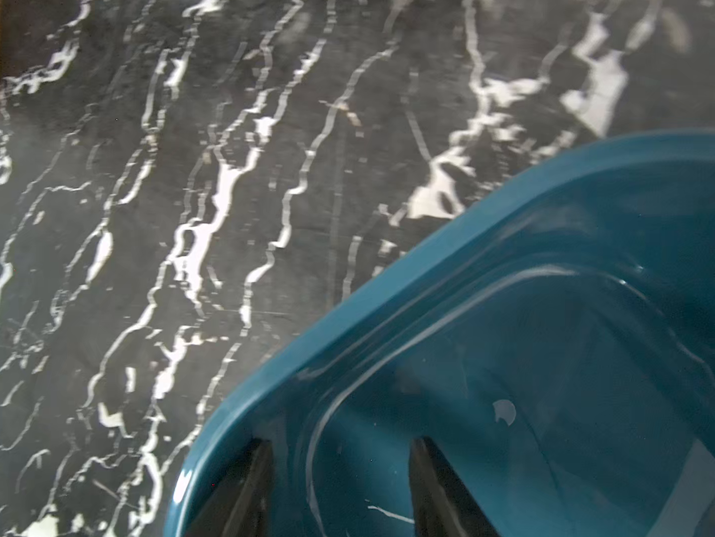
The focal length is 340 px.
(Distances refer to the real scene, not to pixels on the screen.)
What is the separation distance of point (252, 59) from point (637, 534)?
0.237m

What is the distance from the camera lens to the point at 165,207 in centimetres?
17.1

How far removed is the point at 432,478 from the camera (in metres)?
0.077

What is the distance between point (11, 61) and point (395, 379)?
313 millimetres

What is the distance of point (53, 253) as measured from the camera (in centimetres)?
18.4

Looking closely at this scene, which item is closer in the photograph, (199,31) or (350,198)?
(350,198)

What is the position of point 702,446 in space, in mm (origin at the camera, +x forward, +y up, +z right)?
(110, -51, 106)

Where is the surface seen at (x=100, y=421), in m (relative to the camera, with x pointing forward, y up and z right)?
(0.163, -0.071, -0.128)

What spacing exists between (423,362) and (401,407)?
0.70 inches

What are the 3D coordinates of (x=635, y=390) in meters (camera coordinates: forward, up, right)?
(0.115, -0.037, 0.091)

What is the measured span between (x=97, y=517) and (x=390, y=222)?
7.43 inches

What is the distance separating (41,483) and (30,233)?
0.421ft

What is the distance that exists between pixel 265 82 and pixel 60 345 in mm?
170

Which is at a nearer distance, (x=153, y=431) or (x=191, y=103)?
(x=153, y=431)

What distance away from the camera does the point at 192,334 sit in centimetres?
15.8

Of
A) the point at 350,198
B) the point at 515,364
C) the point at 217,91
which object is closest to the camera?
the point at 515,364

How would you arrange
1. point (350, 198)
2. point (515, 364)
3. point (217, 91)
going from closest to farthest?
1. point (515, 364)
2. point (350, 198)
3. point (217, 91)

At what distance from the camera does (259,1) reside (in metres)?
0.176

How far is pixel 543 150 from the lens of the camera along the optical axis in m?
0.136

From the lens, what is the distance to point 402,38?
156 millimetres

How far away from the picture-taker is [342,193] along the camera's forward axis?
151 mm

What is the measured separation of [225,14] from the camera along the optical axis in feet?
0.591

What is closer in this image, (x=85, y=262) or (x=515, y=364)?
(x=515, y=364)
